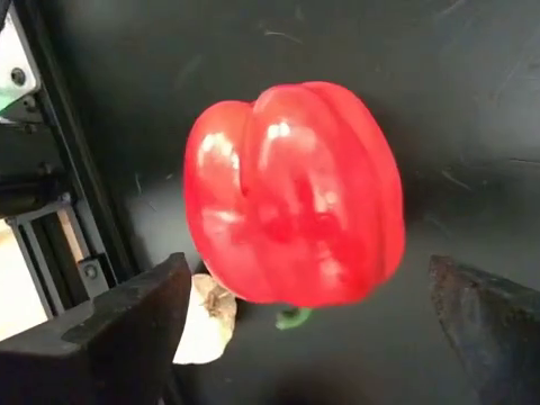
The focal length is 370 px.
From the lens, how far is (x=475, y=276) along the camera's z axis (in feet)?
0.282

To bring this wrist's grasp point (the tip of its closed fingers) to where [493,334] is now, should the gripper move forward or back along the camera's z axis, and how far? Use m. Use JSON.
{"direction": "back", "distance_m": 0.032}

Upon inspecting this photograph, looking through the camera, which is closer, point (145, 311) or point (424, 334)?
point (145, 311)

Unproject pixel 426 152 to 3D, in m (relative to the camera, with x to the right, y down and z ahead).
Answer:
(0.067, -0.021, 0.154)

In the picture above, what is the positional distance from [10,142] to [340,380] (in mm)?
208

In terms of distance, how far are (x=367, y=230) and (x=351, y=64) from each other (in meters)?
0.085

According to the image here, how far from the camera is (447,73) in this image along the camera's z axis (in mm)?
145

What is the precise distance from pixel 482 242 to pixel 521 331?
9.4cm

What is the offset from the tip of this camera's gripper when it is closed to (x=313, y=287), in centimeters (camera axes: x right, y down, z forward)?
(0.1, 0.6, 0.4)

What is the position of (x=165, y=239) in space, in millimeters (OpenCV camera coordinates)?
(-61, 22, 217)

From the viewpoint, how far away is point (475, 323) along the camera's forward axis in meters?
0.083

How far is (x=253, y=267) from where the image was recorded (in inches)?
4.72

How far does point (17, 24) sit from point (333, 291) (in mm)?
217

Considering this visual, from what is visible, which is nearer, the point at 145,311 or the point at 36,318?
the point at 145,311

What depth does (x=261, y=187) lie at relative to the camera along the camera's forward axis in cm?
11.0

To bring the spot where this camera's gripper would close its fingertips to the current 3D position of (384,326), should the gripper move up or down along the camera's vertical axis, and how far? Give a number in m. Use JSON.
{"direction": "down", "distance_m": 0.041}

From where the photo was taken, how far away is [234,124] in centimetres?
11.8

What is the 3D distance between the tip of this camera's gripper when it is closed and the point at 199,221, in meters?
0.042

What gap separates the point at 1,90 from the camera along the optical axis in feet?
0.680

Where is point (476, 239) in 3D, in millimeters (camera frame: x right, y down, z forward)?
(89, 16, 153)

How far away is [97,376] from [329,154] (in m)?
0.077

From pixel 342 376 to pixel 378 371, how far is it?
0.065 feet

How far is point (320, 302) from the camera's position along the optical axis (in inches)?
4.58

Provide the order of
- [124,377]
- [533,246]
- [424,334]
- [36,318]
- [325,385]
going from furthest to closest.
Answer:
[36,318]
[325,385]
[424,334]
[533,246]
[124,377]

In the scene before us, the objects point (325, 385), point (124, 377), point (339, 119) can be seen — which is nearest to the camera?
point (124, 377)

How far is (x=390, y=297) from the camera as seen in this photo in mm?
173

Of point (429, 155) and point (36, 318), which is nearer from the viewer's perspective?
point (429, 155)
